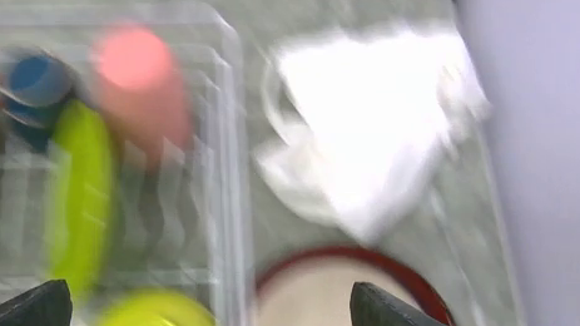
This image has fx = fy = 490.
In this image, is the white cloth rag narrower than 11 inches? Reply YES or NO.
YES
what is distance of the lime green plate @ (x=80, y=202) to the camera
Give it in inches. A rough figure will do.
about 14 inches
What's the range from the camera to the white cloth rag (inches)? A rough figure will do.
about 19 inches
